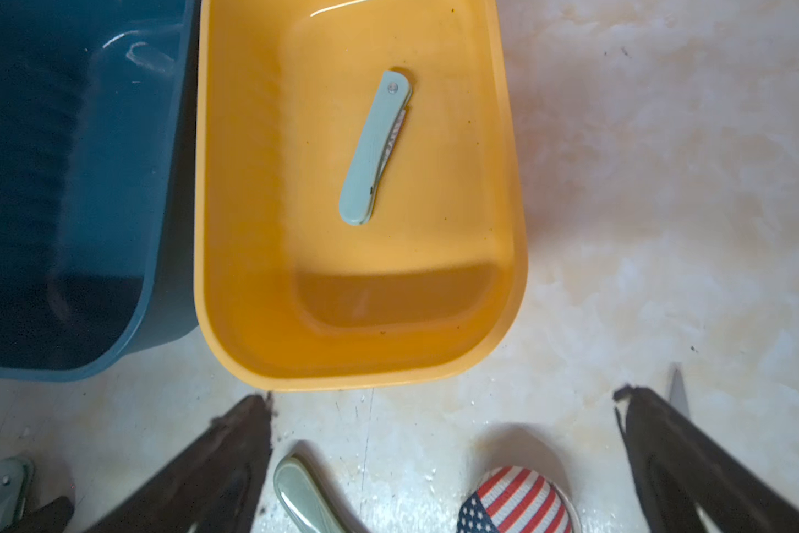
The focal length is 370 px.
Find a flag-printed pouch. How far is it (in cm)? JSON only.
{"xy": [517, 507], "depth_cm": 18.0}
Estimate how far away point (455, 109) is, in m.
0.246
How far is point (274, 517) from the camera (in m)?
0.226
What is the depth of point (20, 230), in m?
0.255
